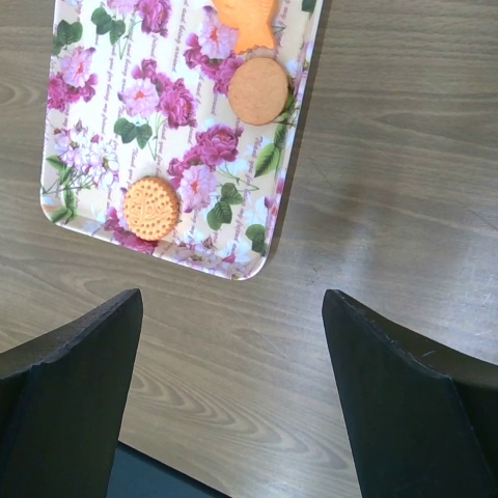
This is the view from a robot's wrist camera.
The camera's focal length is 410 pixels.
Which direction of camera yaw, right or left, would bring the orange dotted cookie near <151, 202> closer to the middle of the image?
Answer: left
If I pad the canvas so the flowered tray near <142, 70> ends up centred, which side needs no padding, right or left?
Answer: right
